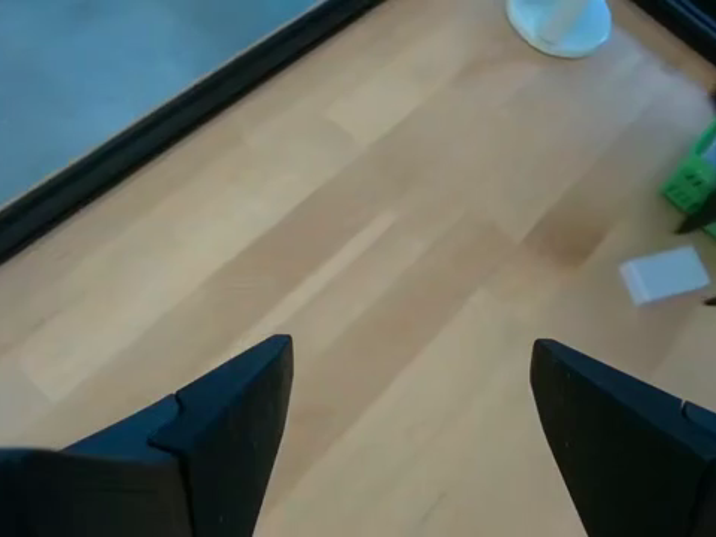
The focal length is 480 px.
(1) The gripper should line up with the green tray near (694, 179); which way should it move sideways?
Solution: Right
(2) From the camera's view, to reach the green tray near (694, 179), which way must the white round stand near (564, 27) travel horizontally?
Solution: Right
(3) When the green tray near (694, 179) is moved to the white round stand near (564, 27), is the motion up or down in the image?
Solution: Up
